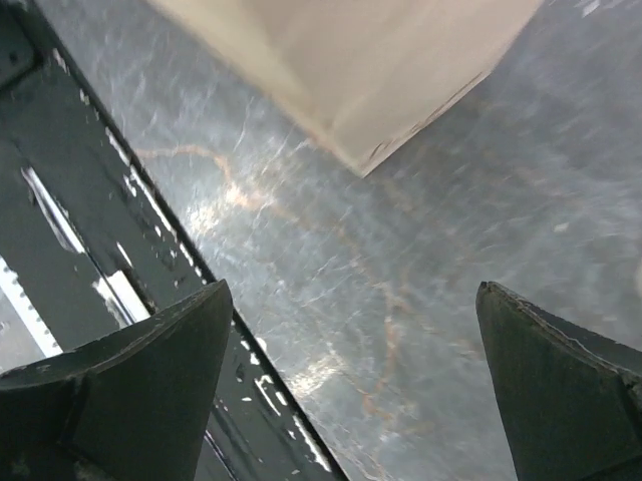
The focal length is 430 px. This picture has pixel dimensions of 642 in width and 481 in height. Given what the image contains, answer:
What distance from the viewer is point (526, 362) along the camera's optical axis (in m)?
0.103

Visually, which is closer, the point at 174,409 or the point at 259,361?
the point at 174,409

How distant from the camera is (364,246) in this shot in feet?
1.011

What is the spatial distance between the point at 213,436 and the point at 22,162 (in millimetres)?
241

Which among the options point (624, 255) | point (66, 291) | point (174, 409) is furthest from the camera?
point (66, 291)

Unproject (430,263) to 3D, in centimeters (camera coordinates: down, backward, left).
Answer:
(1.6, -30.3, -7.8)

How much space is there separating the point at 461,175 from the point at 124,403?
0.879 feet

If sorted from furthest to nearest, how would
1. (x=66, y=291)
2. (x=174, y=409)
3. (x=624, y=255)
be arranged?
(x=66, y=291) > (x=624, y=255) > (x=174, y=409)

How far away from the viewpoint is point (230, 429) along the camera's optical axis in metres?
0.314

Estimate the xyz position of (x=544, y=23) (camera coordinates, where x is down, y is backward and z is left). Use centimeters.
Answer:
(-15.6, -29.7, -16.0)

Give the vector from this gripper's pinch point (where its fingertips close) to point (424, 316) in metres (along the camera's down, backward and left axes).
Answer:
(0.036, -0.154, -0.063)

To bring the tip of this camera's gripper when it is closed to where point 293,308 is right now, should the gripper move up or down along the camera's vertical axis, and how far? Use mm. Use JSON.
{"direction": "down", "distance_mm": 31}

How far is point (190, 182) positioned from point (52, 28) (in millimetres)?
154

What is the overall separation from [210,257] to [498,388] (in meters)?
0.238

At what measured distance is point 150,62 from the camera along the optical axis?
12.88 inches

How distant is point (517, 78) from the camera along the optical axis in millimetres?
299

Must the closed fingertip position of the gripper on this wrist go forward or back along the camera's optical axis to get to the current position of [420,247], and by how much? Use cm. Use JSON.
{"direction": "forward", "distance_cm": 15.5}

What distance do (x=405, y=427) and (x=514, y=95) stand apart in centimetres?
24.9

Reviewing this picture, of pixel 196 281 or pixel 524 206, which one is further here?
pixel 196 281

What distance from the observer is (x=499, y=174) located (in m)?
0.299

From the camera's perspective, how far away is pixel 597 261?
290mm

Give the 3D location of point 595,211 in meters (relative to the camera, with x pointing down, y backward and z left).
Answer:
(-0.020, -0.291, -0.195)

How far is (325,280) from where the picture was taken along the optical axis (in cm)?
31.1

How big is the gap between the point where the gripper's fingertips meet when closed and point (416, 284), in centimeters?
16.5

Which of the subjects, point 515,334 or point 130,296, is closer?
point 515,334

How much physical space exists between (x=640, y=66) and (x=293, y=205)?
26.8 centimetres

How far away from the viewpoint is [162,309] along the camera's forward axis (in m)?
0.322
